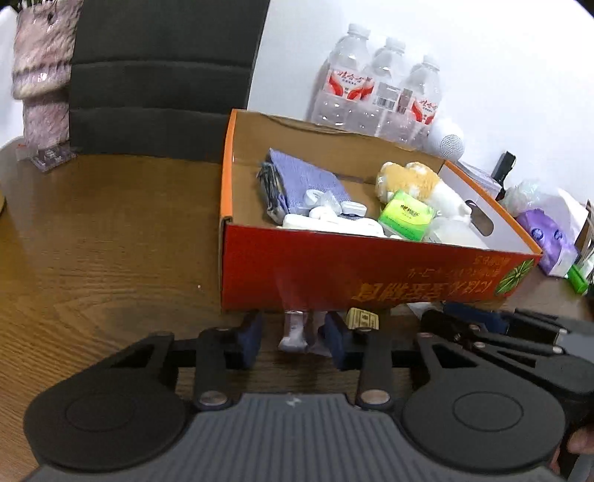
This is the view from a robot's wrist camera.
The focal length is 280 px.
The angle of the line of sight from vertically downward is 53°.
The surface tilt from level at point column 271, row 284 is 87°.
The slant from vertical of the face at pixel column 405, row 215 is 78°.
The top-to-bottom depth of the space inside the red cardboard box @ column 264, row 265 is 70 millimeters.
